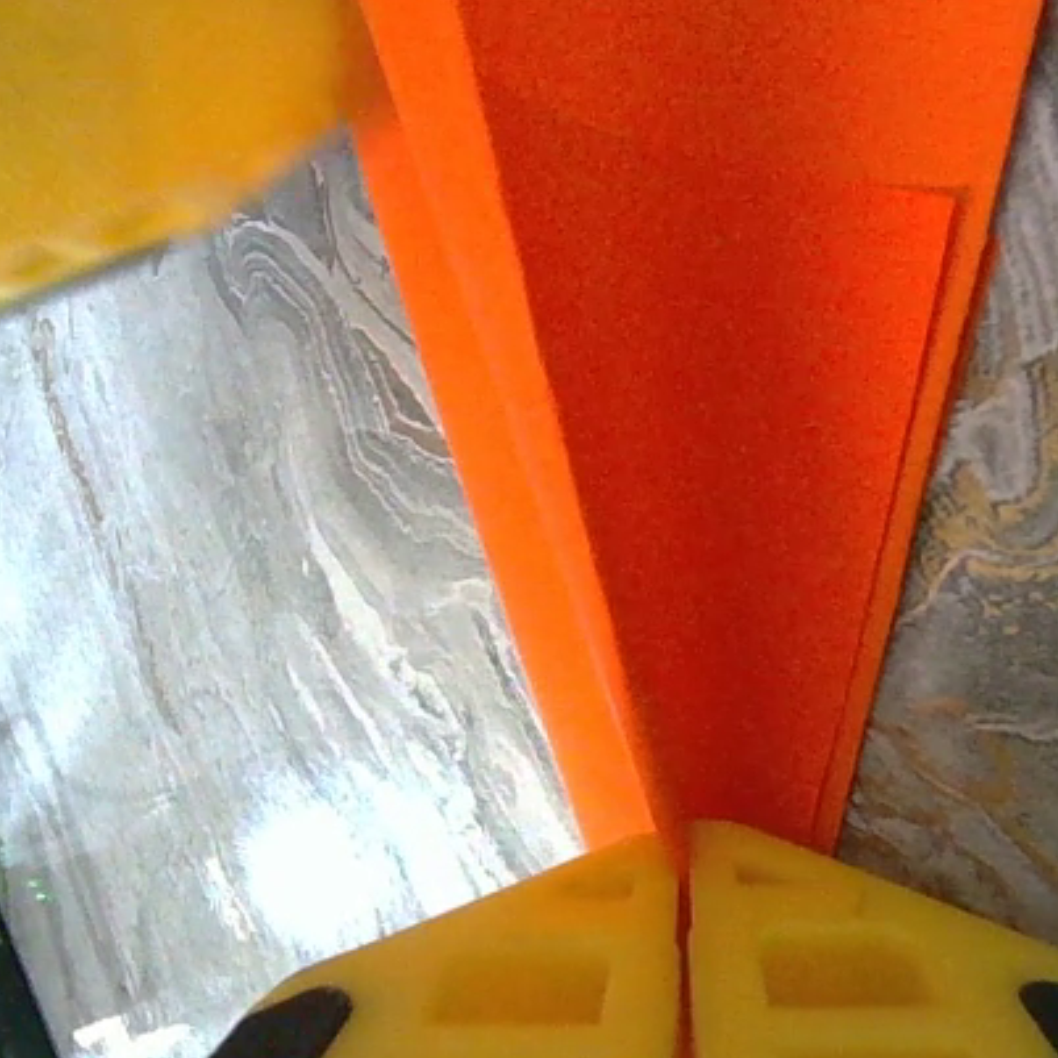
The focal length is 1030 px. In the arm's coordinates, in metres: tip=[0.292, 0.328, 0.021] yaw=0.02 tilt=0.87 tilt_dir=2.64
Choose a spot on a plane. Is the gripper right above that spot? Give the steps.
Plane: pixel (727, 303)
Going straight down, the gripper lands at: (724, 861)
Gap right in the image ~ 0.008 m
Gap up in the image ~ 0.051 m
Image right, in the arm's axes = (cos(yaw), sin(yaw)) = (cos(0.02), sin(0.02)) = (1.000, 0.020)
Image up, in the arm's axes = (-sin(yaw), cos(yaw)) = (-0.020, 1.000)
Move = gap right * image right + gap up * image up = 0.008 * (1.000, 0.020) + 0.051 * (-0.020, 1.000) = (0.007, 0.051) m
Goal = tip + move = (0.292, 0.328) + (0.007, 0.051) = (0.299, 0.379) m
Distance to move = sqrt(0.007**2 + 0.051**2) = 0.051 m
Lined up (within 0.02 m)? 0.051 >= 0.02, so no
